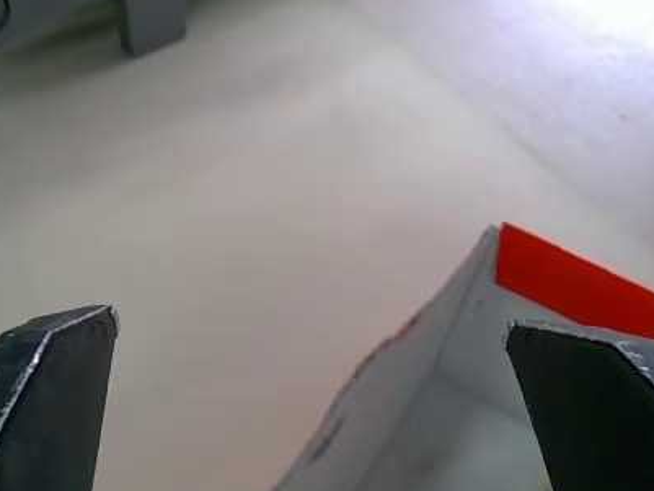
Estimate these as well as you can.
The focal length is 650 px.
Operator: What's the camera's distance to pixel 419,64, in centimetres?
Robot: 38.8 cm.
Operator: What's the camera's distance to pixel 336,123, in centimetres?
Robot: 34.2 cm.
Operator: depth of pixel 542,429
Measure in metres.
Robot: 0.096 m.
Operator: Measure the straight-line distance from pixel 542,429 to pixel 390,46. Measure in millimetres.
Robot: 336 mm.
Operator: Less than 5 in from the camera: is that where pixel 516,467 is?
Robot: No.
